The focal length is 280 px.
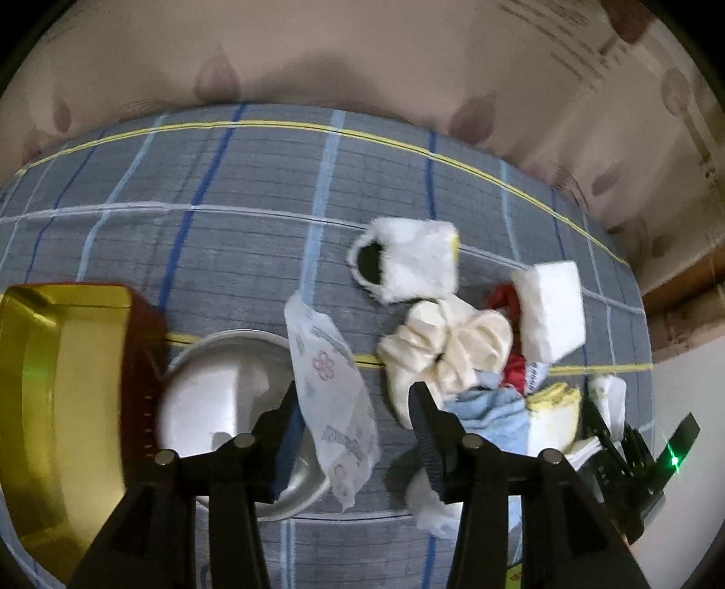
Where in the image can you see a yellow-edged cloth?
(555,415)

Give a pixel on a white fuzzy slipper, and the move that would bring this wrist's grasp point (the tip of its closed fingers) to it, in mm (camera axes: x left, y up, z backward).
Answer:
(408, 265), offset (-34, 66, -49)

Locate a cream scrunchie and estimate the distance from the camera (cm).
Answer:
(447, 349), 17.8 cm

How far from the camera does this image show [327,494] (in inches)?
5.98

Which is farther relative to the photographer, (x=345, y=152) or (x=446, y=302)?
(x=345, y=152)

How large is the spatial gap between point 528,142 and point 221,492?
409mm

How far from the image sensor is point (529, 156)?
0.272 metres

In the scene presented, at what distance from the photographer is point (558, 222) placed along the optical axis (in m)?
0.303

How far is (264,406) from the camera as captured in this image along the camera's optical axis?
4.93 inches

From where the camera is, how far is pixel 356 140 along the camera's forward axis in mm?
240

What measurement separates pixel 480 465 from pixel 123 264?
10.03 inches

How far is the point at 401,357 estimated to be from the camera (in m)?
0.175

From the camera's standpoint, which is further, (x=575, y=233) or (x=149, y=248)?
(x=575, y=233)

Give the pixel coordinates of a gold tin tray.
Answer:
[59, 408]

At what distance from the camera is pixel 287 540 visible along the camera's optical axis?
134mm

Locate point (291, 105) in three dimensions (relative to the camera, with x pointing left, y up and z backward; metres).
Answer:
(0.069, 0.219, -0.228)

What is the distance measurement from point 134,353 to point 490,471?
169mm

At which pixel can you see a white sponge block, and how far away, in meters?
(551, 313), 0.160 meters

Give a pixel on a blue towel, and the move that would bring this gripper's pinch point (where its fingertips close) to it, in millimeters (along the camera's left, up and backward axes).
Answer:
[492, 408], offset (-88, -28, -28)

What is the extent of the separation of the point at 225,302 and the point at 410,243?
5.19 inches

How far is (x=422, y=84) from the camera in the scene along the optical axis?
0.209 m

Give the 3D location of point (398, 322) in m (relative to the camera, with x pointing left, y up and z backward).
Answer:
(-0.030, -0.007, -0.202)

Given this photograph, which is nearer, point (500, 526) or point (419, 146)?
point (500, 526)
